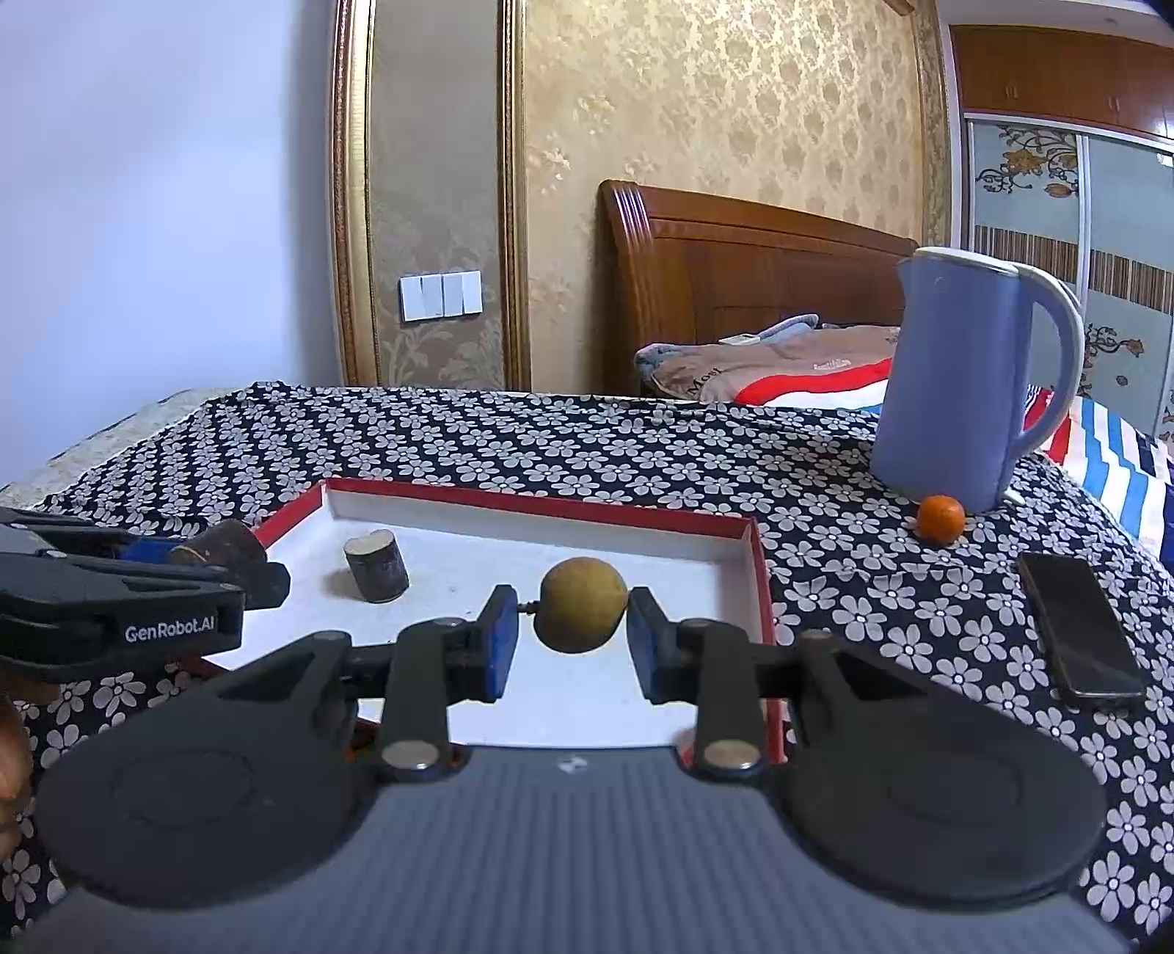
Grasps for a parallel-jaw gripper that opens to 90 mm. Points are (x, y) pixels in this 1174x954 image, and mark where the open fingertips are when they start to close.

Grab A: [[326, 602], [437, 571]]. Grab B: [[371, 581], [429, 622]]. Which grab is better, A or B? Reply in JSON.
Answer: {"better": "A", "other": "finger_hits_object"}

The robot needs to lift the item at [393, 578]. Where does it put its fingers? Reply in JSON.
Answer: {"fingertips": [[337, 587], [420, 569]]}

